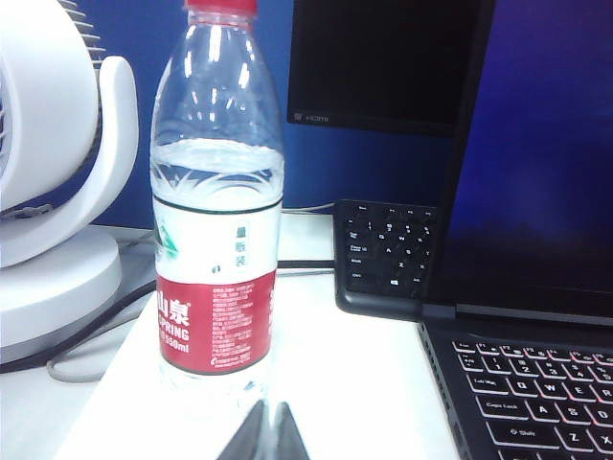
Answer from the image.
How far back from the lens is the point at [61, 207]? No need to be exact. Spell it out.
thirty-seven centimetres
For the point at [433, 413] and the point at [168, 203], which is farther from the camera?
the point at [433, 413]
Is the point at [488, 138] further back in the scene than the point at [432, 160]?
nope
